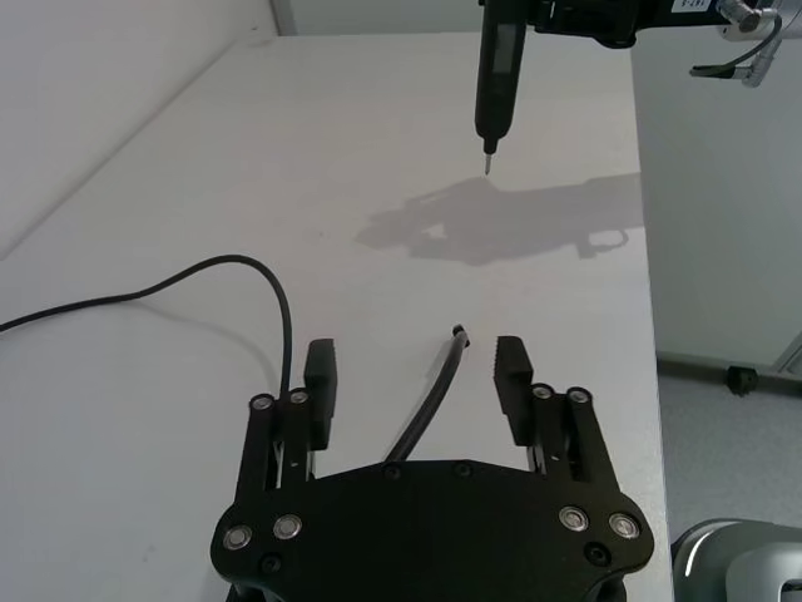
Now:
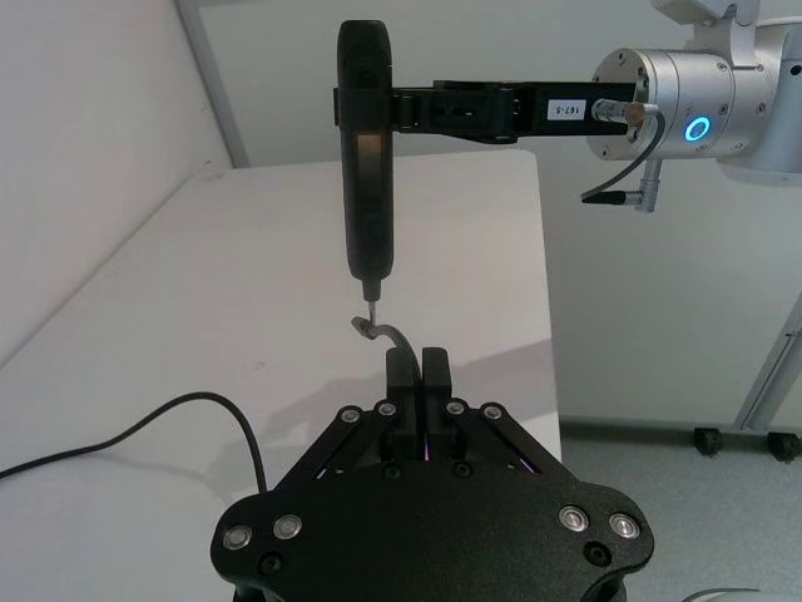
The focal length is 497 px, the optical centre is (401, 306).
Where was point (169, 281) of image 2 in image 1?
[209, 142]
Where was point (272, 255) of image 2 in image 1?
[320, 122]
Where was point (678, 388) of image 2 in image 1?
[722, 322]
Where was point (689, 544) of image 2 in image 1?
[706, 477]
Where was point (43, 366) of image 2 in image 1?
[78, 217]
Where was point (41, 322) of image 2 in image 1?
[75, 175]
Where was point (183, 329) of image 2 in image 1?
[224, 190]
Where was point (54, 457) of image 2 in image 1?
[91, 303]
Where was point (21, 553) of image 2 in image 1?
[62, 389]
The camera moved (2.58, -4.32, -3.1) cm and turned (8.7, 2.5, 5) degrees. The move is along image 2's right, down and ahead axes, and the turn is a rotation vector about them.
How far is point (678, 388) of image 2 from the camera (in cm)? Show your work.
Match in image 1: (722, 322)
Lens distortion: small
With the camera's turn undone = (722, 322) rotated by (-8.7, -2.5, -5) degrees = (699, 370)
Shift in x = 699 - 678 = 21 px
Pixels from centre = 699 - 401 = 298 px
Depth = (focal length * move right - pixels from centre * move ahead) / shift = (497 * 2.58 - 298 * (-3.1)) / 21 = (1282.26 - (-923.8)) / 21 = 2206.06 / 21 = 105.1 cm
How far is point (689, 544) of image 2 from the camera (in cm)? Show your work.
Match in image 1: (706, 477)
Lens distortion: small
With the camera's turn undone = (706, 477) rotated by (-8.7, -2.5, -5) degrees = (712, 532)
Shift in x = 712 - 689 = 23 px
Pixels from centre = 712 - 401 = 311 px
Depth = (focal length * move right - pixels from centre * move ahead) / shift = (497 * 2.58 - 311 * (-3.1)) / 23 = (1282.26 - (-964.1)) / 23 = 2246.36 / 23 = 97.7 cm
